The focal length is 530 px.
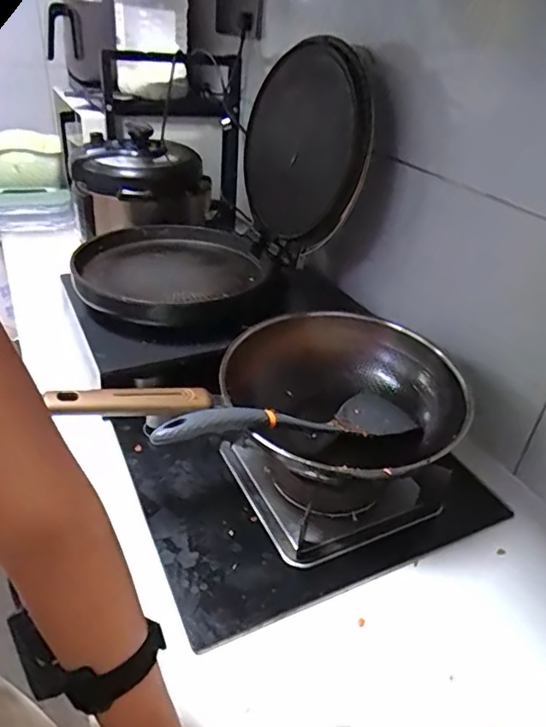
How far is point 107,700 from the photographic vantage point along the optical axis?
360 mm

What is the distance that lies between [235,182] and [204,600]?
1047 millimetres

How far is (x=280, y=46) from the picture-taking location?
1.096 m

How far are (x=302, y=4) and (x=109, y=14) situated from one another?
47.5 cm

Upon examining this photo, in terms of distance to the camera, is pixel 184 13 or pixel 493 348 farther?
pixel 184 13

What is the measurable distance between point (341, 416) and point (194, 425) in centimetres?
24.5

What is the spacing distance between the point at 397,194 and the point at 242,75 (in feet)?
1.746

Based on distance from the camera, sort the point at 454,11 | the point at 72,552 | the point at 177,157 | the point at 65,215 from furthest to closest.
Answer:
the point at 65,215 → the point at 177,157 → the point at 454,11 → the point at 72,552

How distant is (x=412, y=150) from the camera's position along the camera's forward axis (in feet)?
3.164

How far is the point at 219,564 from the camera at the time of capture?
0.598 m

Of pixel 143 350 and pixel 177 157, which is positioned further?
pixel 177 157

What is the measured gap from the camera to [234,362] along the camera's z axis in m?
0.758

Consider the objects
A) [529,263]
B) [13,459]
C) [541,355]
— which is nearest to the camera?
[13,459]

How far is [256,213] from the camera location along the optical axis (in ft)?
3.303

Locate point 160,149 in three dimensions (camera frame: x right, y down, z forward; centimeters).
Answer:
(-24.3, -46.2, 113.9)

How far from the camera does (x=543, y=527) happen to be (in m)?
0.683

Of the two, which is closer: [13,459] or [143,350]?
[13,459]

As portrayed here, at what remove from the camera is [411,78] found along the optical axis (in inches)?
33.42

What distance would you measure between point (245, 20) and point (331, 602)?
1.180 metres

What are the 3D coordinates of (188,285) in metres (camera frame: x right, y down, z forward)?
(-0.142, -0.132, 0.889)

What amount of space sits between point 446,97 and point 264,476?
631mm

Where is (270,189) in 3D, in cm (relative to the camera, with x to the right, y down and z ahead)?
(-0.4, -31.8, 96.4)

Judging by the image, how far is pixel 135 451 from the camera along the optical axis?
2.393ft
